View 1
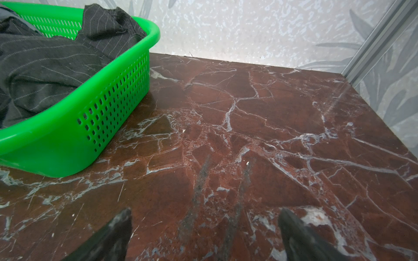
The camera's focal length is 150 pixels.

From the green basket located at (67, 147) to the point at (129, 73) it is 4.2 inches.
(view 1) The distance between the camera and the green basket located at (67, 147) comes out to 5.6 inches.
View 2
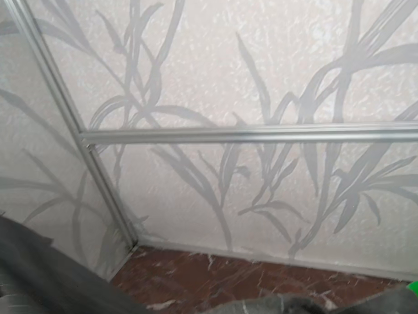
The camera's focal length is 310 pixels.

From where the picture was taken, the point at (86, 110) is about 38.4 inches away.
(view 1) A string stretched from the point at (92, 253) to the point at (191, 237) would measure 3.9 inches.
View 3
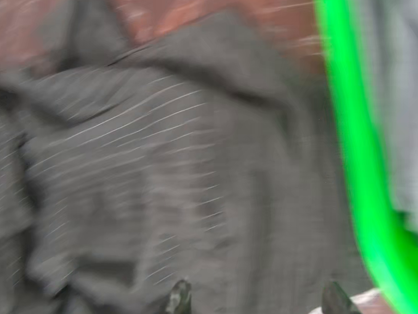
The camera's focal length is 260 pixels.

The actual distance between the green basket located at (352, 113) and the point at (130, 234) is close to 10.3 inches.
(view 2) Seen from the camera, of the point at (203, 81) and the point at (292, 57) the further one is the point at (203, 81).
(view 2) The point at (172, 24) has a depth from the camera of 28.1 inches.
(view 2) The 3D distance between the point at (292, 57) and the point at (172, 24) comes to 11.0 inches.
